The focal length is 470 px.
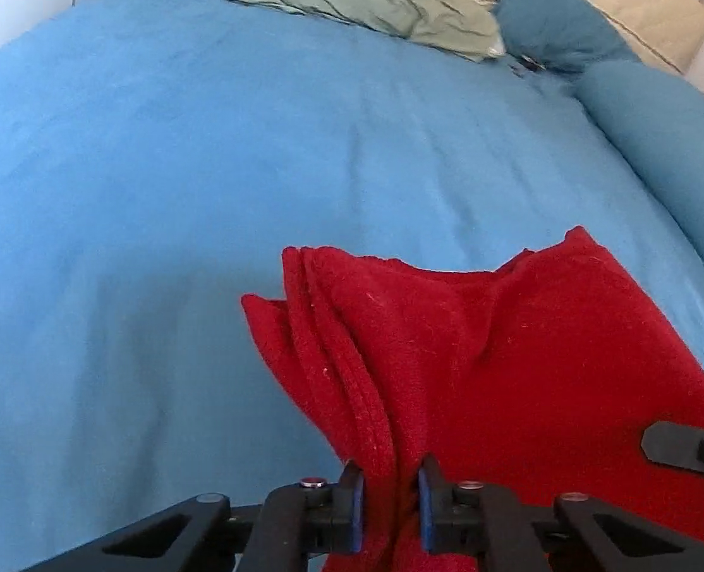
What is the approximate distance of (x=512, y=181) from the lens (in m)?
0.562

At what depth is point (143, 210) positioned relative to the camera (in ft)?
1.113

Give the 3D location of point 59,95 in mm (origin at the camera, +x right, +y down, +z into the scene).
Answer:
(-327, -225, 420)

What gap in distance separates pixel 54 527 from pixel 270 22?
0.847 m

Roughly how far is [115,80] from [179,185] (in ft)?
0.779

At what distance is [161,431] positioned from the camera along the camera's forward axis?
22.8cm

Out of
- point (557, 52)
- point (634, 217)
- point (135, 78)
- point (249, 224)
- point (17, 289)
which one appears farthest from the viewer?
point (557, 52)

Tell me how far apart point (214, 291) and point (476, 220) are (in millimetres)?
279

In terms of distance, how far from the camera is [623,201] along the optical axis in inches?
26.30

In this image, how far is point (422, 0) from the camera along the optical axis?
95.7 centimetres

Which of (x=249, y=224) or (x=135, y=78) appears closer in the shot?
(x=249, y=224)

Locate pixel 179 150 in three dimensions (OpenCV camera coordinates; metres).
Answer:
(-0.161, -0.129, 0.405)

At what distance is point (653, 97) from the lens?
81.4cm

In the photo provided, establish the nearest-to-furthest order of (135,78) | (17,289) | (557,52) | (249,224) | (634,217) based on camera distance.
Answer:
(17,289) → (249,224) → (135,78) → (634,217) → (557,52)

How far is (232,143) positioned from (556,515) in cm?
43.0

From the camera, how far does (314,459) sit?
239 mm

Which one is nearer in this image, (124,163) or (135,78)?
(124,163)

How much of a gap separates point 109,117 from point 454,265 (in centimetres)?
37.3

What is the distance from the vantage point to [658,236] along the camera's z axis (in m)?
0.627

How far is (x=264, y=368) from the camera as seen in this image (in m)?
0.272

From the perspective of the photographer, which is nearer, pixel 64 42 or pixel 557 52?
pixel 64 42

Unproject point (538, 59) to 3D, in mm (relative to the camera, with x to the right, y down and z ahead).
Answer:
(512, -677, 1174)
